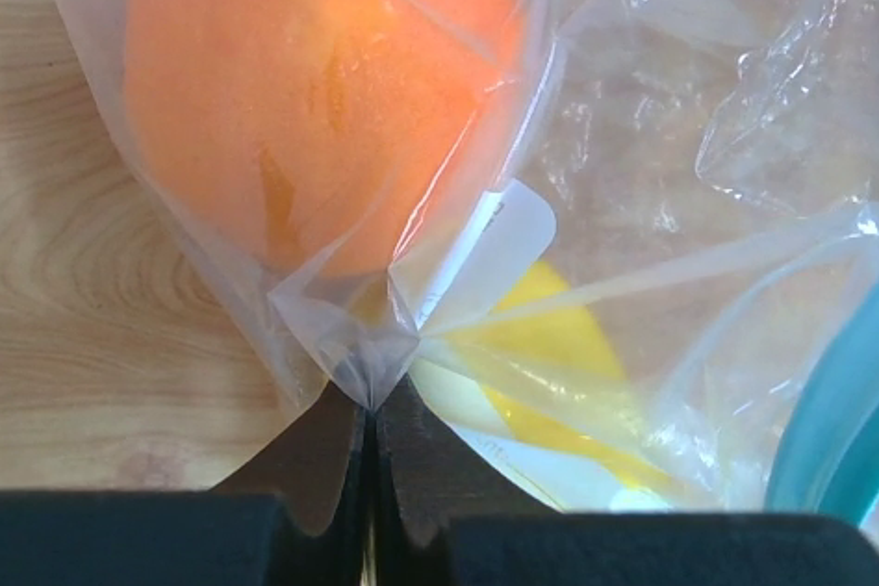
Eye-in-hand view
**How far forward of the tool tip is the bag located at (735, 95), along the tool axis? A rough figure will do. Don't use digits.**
thirteen centimetres

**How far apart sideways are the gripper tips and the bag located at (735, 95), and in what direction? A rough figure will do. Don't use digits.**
right by thirteen centimetres

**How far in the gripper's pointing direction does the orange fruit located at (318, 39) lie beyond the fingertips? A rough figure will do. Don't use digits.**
four centimetres

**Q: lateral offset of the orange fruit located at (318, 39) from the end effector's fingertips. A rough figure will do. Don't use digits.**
left by one centimetre

